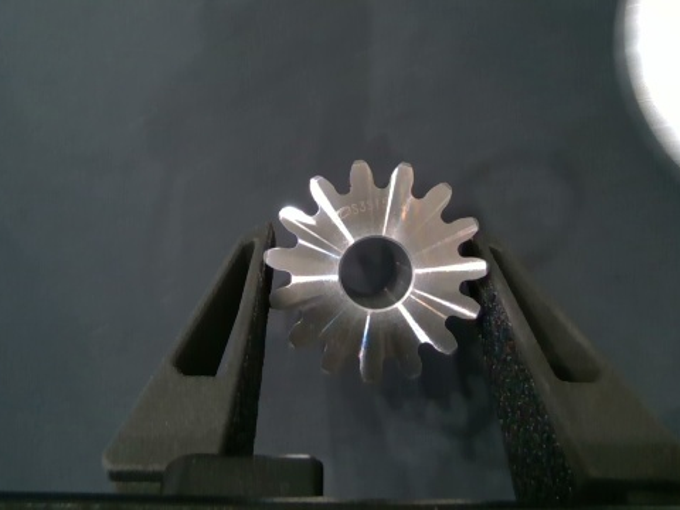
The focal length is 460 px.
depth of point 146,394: 2.8 inches.
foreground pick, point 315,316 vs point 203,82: Point 315,316.
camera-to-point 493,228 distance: 6.7 inches.
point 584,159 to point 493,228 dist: 1.6 inches.
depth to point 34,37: 7.1 inches.
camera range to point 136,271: 7.1 inches.
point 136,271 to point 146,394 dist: 4.8 inches.
